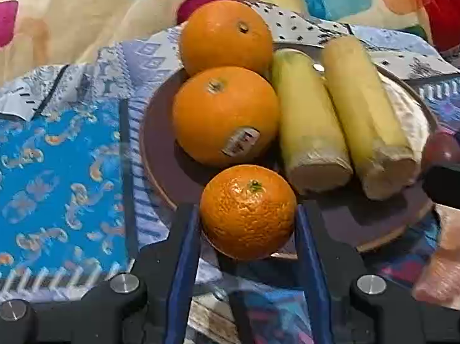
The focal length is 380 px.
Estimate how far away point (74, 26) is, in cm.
42.6
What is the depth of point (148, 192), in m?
0.215
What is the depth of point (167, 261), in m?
0.089
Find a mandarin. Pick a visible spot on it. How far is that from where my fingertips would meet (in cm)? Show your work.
Where the fingertips would meet: at (249, 215), depth ~ 13.1 cm
Mandarin: at (248, 209), depth ~ 11.3 cm
Ahead = object depth - fingertip depth = 11.3 - 13.1 = -1.8 cm
Right of the fingertips ~ 0.0 cm
Down from the fingertips ~ -0.6 cm
Straight-line distance = sqrt(ahead**2 + right**2 + down**2) = sqrt((-1.8)**2 + 0.0**2 + (-0.6)**2) = 1.9 cm
